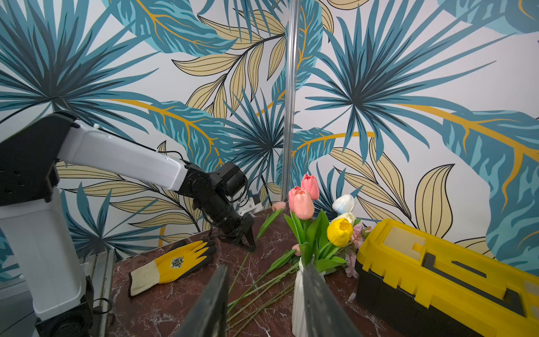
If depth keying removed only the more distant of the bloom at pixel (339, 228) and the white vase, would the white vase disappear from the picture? yes
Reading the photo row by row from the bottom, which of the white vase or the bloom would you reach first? the white vase
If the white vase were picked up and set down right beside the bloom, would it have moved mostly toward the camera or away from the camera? toward the camera
